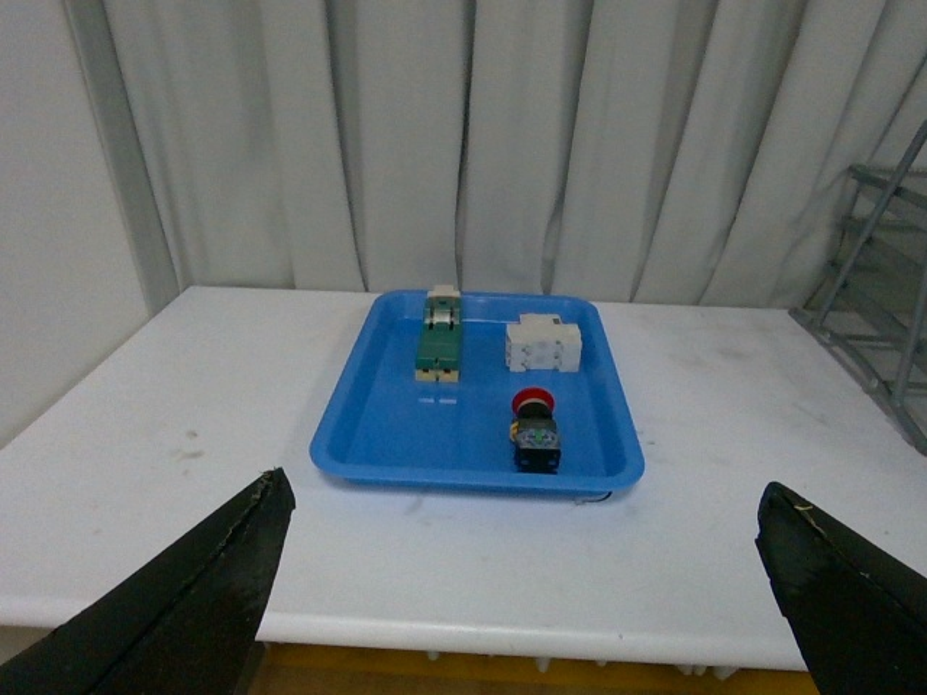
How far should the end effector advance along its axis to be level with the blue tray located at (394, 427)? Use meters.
0.347 m in the pointing direction.
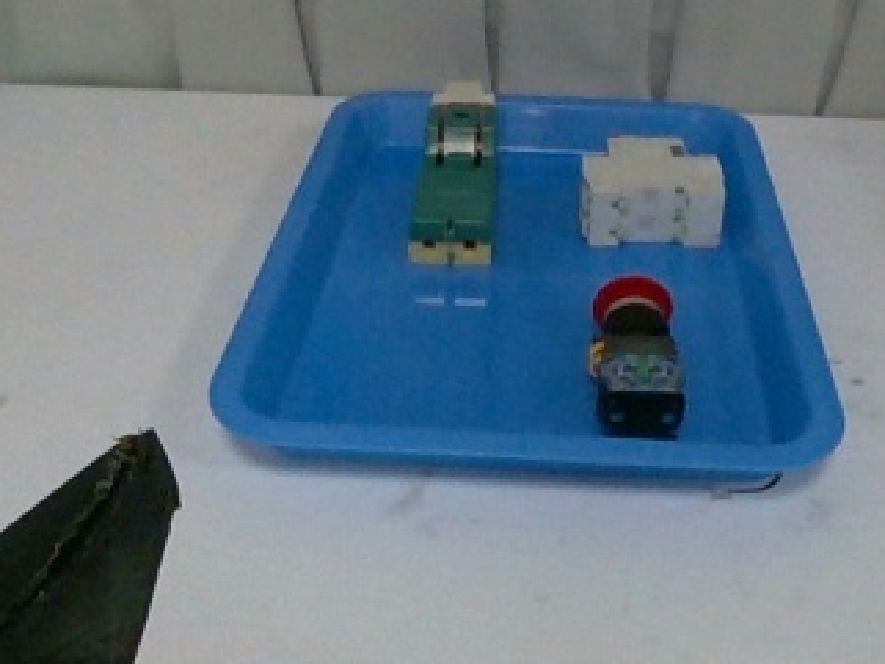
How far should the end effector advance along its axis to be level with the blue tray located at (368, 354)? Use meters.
0.347 m in the pointing direction.
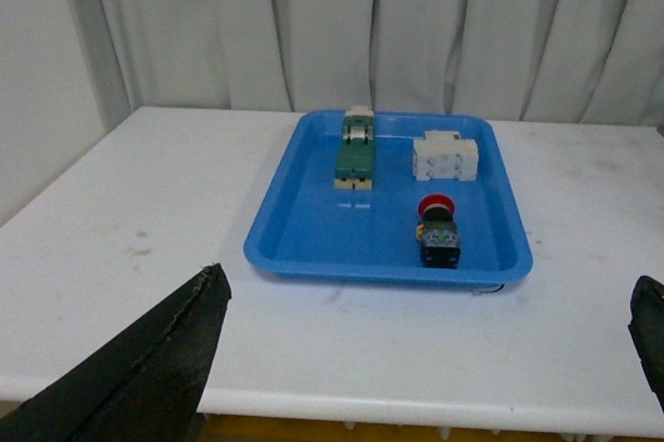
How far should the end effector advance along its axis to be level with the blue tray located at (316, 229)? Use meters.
0.346 m in the pointing direction.
